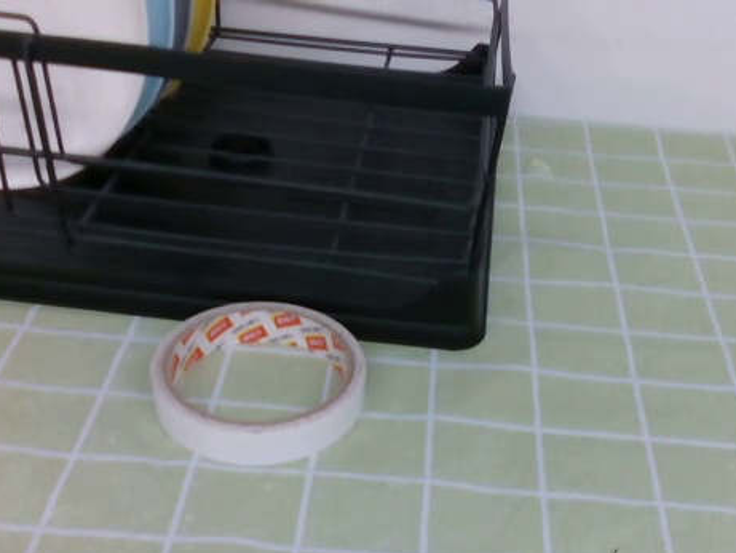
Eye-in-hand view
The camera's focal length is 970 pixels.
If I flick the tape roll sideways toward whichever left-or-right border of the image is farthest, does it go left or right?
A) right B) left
A) right
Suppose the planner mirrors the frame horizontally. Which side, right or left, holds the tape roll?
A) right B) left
A) right
